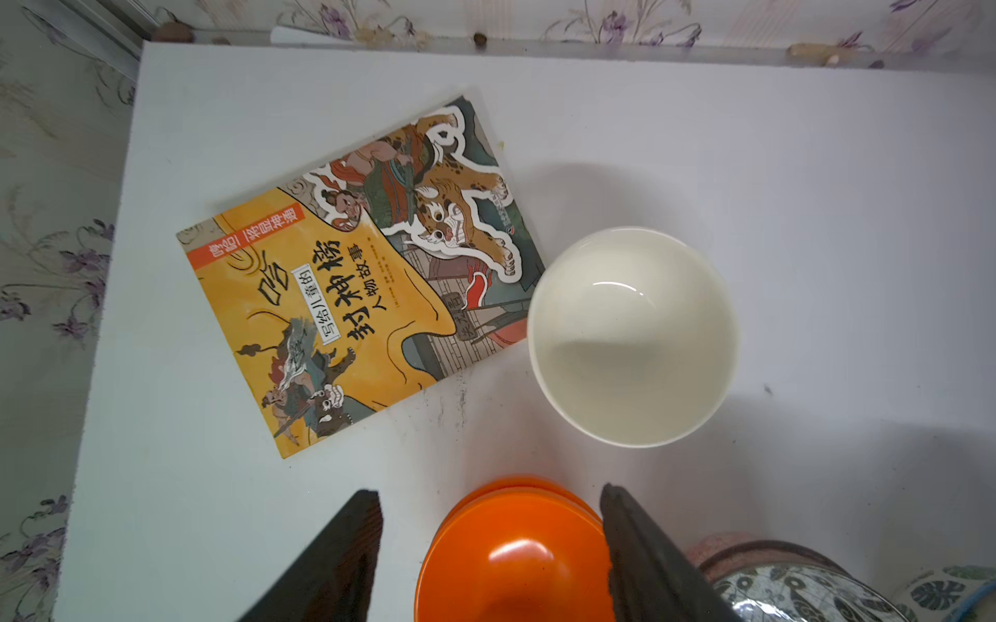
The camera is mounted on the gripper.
(1) Determine whether the cream bowl at pixel (634, 337) is within 100 mm of the end-effector fingertips. Return a boolean.
Solution: false
(2) Estimate how much forward motion is left before the fingertips draw even with the book at pixel (350, 280). A rough figure will do. Reply in plain English.
Solution: That'd be 175 mm.
(3) Left or right: where is the book at pixel (350, 280) relative to the jaws? Reply in plain English.
Solution: From what I can see, left.
